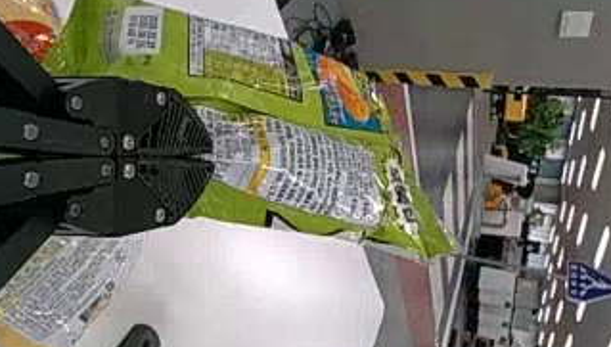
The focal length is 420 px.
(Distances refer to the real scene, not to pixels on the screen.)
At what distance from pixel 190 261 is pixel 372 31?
6.659 ft

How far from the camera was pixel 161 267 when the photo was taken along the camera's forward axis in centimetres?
46.4

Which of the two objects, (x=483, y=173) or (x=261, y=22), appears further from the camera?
(x=483, y=173)

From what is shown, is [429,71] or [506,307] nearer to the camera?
[429,71]

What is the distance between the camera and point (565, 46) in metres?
1.835

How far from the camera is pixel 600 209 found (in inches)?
332.14

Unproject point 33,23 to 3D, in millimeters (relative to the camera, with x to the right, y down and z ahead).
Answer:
(-173, -96, 276)

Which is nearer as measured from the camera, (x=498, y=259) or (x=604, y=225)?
(x=604, y=225)

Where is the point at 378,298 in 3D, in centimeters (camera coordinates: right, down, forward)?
(20.5, 34.7, 116.5)

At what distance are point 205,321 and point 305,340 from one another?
1.019 feet

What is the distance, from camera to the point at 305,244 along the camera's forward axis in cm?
75.2

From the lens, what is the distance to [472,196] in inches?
325.52

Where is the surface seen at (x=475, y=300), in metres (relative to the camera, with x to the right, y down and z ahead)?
(4.410, 3.272, 10.543)

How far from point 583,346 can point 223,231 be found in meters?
10.687

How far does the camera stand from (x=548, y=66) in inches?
75.94

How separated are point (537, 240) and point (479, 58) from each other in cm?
1433.2

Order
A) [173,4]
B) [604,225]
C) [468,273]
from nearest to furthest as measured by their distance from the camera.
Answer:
1. [173,4]
2. [604,225]
3. [468,273]

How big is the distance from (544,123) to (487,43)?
27.023ft

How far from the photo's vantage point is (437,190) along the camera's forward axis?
523.1cm

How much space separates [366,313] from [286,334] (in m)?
0.419

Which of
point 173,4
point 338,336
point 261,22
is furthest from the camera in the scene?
point 338,336

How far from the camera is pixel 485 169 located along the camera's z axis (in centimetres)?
836.3

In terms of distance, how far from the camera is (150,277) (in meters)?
0.453
